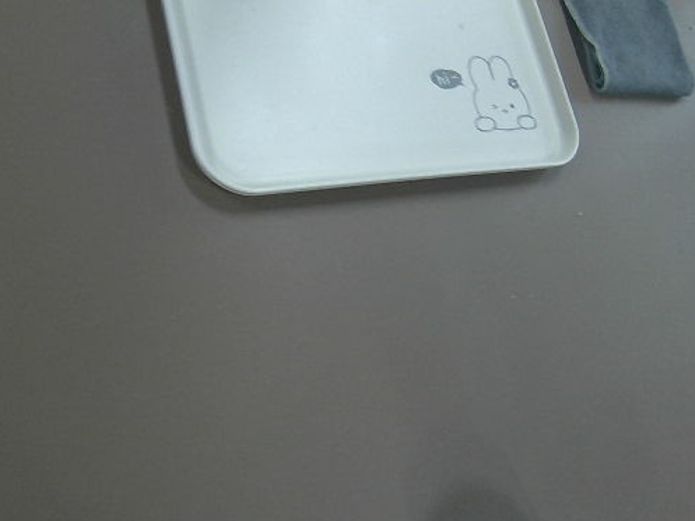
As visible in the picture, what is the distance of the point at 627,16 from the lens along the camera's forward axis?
1.929 ft

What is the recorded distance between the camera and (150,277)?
13.60 inches

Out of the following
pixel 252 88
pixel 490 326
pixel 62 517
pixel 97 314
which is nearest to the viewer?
pixel 62 517

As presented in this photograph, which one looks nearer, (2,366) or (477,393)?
(2,366)

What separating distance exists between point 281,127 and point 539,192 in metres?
0.20

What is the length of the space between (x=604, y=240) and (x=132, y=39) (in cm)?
36.7

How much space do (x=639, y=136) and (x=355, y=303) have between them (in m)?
0.32

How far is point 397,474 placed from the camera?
376 millimetres

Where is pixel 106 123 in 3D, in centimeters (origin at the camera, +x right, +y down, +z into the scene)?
(-13.4, -7.6, 35.9)

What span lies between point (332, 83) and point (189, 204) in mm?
135

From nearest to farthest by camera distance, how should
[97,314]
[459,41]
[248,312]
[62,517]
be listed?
[62,517]
[97,314]
[248,312]
[459,41]

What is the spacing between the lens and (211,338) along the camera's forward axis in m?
0.35

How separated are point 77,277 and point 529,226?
1.017 feet

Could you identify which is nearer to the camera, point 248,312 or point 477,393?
point 248,312

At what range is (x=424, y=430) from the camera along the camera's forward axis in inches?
15.43

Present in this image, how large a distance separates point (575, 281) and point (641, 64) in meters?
0.22

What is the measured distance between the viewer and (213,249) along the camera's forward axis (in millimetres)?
366

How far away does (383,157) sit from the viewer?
435mm

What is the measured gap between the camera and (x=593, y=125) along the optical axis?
0.54m

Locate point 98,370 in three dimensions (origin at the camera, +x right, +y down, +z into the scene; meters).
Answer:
(-0.124, 0.055, 0.321)

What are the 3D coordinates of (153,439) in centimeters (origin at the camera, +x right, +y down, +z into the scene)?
(-9.8, 9.0, 32.3)

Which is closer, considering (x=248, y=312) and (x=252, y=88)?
(x=248, y=312)

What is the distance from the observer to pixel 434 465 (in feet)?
1.27
